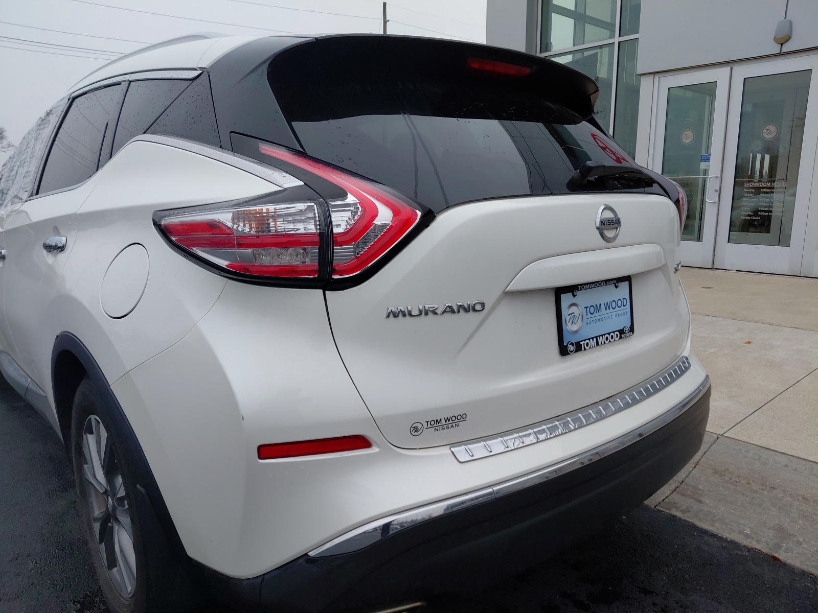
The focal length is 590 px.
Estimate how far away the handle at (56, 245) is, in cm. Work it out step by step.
Endpoints: (42, 244), (66, 243)
True span ≈ 6.7 cm
Span in pixels = √((66 − 42)² + (244 − 243)²) = 24 px
Depth = focal length × true span / span in pixels = 590 × 6.7 / 24 = 164.7 cm
